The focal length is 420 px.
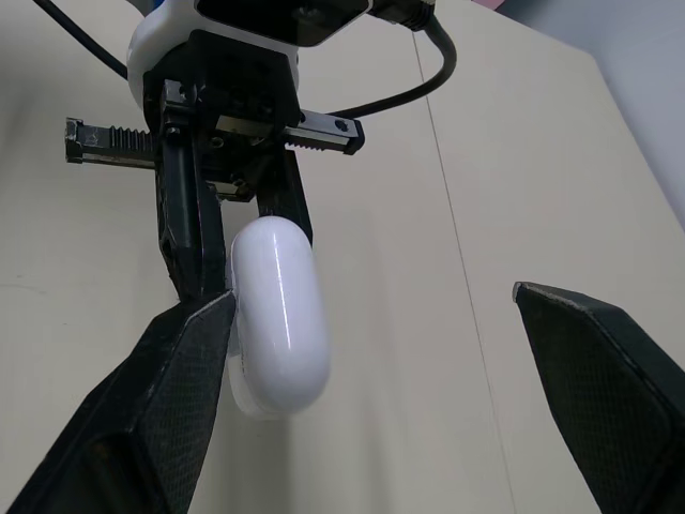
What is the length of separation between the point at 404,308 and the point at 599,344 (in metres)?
0.24

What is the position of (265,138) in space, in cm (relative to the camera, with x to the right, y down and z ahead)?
(-2.8, -4.3, 14.8)

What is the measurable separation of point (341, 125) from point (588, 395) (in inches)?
5.09

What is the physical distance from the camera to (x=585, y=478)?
7.5 cm

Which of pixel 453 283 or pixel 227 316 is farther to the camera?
pixel 453 283

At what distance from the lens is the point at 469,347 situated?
12.47 inches

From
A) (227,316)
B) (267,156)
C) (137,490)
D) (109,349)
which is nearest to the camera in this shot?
(137,490)

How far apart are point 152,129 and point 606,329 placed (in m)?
0.15

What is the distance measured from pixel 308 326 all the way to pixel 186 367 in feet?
0.10

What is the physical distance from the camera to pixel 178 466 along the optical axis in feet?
0.22

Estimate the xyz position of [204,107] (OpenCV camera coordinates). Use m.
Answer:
(-0.043, -0.047, 0.129)

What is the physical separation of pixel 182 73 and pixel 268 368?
0.339 ft

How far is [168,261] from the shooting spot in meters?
0.12

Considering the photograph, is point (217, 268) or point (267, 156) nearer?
point (217, 268)

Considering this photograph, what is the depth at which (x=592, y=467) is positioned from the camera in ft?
0.24

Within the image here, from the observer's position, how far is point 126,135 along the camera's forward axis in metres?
0.14

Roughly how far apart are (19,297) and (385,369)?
212 millimetres

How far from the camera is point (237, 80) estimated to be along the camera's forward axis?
134 millimetres

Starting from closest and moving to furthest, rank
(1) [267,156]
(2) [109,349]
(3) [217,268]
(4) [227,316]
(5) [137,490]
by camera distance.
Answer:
(5) [137,490] < (4) [227,316] < (3) [217,268] < (1) [267,156] < (2) [109,349]

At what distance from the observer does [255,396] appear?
0.313ft

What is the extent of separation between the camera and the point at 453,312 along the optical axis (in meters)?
0.33

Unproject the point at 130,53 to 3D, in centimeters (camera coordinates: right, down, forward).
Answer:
(-7.5, -7.3, 14.5)

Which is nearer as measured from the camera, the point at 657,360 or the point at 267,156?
the point at 657,360
